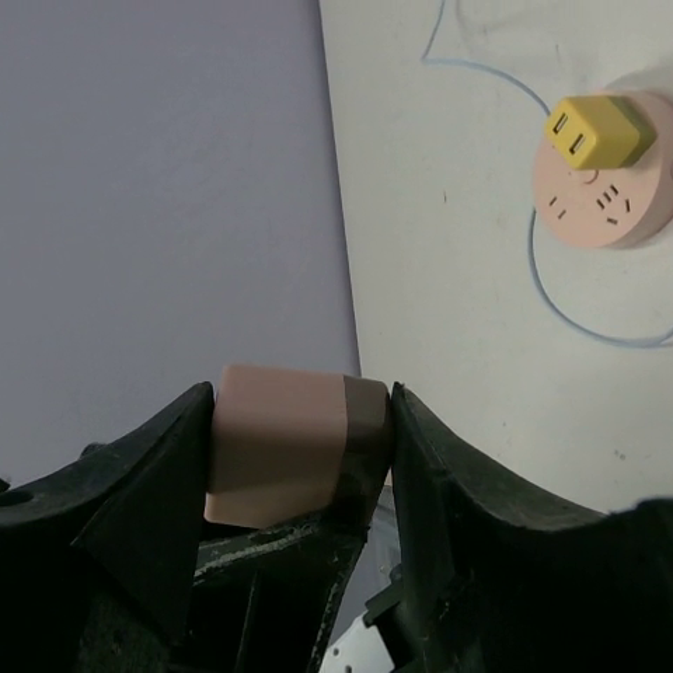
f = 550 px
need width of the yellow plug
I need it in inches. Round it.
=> 2 in.
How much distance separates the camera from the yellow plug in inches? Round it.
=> 12 in.
